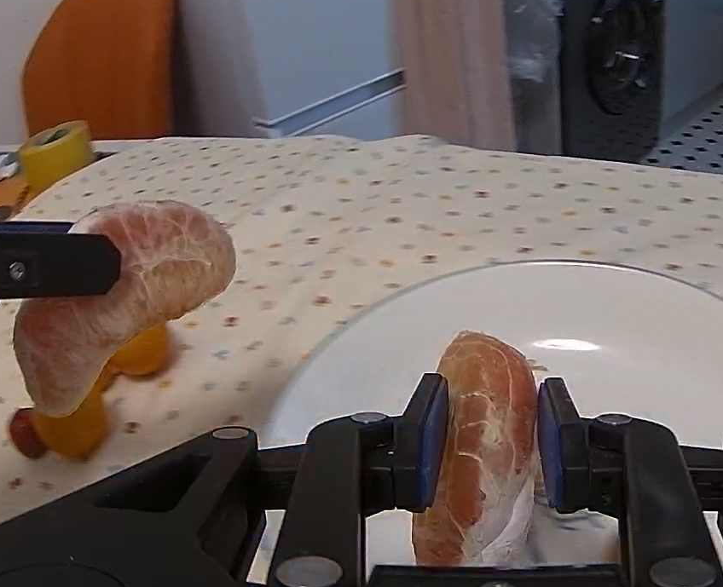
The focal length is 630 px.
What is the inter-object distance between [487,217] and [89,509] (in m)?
0.365

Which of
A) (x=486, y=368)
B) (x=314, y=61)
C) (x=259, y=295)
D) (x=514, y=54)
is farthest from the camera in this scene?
(x=514, y=54)

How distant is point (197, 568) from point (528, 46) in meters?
1.510

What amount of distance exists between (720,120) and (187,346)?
2431mm

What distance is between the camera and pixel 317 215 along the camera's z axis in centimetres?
44.5

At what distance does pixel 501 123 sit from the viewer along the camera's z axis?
1333mm

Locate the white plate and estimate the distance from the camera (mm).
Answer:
[650, 324], 253 mm

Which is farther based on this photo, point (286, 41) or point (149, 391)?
point (286, 41)

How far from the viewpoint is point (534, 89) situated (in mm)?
1489

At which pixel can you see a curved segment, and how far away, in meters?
[139,290], 0.203 meters

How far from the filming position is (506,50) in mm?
1262

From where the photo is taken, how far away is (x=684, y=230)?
0.354m

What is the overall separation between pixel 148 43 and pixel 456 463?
1.115m

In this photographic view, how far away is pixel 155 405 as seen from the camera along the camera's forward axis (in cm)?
31.1

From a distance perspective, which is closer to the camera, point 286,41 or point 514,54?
point 286,41

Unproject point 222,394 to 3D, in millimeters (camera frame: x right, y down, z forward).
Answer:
(-70, 50, 310)

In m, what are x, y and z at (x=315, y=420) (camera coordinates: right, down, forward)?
(-0.019, 0.049, 0.246)

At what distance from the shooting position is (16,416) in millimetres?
292

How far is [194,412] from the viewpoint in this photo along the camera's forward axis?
303 millimetres
